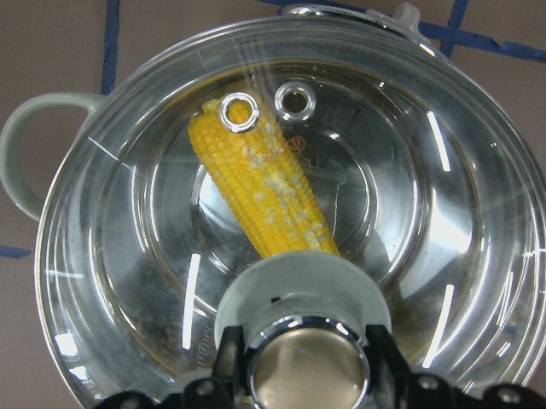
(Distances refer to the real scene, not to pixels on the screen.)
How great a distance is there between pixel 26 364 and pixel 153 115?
329 millimetres

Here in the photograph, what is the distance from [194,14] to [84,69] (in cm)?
9.1

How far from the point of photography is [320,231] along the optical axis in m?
0.254

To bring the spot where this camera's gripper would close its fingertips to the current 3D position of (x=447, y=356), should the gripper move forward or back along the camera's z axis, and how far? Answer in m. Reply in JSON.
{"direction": "forward", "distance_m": 0.061}

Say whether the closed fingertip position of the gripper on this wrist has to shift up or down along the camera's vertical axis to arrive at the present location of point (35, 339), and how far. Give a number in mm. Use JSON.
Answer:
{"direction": "down", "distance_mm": 69}

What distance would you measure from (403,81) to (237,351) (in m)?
0.136

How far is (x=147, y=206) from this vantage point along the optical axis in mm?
238

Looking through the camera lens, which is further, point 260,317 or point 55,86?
point 55,86

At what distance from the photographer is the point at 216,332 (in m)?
0.157

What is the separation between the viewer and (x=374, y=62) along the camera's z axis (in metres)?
0.176

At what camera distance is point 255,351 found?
0.129 metres

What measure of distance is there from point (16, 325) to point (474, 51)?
453mm

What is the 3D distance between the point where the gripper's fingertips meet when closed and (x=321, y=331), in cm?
3.7

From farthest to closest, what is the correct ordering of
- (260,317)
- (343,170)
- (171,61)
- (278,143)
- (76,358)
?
(343,170) > (278,143) > (76,358) > (171,61) > (260,317)

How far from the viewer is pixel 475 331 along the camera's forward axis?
0.214m

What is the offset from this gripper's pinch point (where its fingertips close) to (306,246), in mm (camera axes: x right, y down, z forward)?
(7, -32, 91)

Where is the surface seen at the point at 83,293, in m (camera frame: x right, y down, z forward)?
(-0.098, 0.046, 0.198)

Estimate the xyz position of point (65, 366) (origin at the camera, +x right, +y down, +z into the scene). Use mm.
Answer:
(-100, 78, 184)

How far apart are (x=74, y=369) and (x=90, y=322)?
0.075 feet

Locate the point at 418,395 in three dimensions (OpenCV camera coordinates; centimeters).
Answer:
(3.8, 5.3, 10.6)

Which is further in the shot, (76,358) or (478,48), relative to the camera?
(478,48)

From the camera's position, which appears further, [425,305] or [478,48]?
[478,48]

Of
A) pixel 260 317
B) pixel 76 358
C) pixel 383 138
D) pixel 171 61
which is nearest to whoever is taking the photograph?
pixel 260 317

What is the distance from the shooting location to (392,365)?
0.125 m

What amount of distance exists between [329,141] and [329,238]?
0.065 meters

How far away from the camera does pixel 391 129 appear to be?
0.244 metres

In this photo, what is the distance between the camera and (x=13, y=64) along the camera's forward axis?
287mm
